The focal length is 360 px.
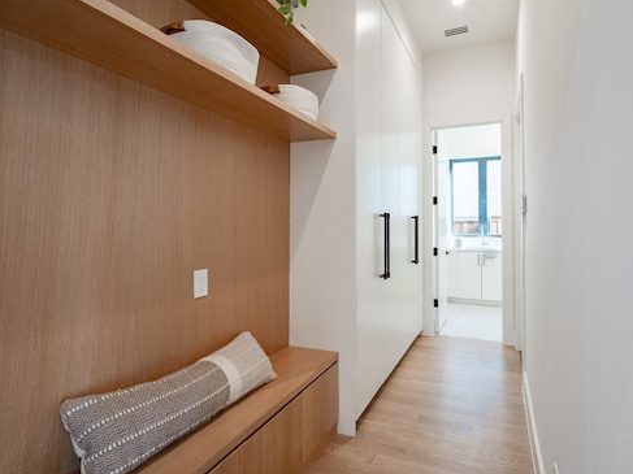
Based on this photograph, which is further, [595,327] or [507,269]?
[507,269]

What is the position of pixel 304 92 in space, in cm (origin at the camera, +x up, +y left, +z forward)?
(73, 5, 178)

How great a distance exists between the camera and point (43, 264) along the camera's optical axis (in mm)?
1077

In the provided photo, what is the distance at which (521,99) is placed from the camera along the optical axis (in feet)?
7.57

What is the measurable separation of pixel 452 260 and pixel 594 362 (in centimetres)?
480

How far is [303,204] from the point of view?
84.4 inches

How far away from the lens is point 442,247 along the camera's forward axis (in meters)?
3.96

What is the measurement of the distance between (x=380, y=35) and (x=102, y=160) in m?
2.07

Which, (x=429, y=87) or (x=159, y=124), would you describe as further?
(x=429, y=87)

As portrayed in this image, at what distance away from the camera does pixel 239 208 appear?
1.77 m

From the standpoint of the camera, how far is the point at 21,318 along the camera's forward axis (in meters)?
1.04

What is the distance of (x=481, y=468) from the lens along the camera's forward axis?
5.77 feet

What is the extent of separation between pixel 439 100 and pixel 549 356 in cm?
302

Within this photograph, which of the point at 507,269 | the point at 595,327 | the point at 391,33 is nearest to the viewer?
the point at 595,327

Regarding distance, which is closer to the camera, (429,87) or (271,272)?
(271,272)

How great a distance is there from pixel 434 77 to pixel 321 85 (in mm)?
2182

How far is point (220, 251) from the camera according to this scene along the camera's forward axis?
1669 millimetres

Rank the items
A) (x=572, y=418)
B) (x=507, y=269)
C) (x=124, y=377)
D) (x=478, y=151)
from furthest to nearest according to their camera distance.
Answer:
(x=478, y=151) → (x=507, y=269) → (x=124, y=377) → (x=572, y=418)

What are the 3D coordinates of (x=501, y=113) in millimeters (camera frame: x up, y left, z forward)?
(1249, -1869, 3372)

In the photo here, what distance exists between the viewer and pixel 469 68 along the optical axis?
3510 mm

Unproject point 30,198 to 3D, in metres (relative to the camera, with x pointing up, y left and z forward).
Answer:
(0.11, 0.77, 1.04)

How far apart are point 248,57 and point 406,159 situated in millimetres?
1945

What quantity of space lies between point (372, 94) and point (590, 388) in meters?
1.98
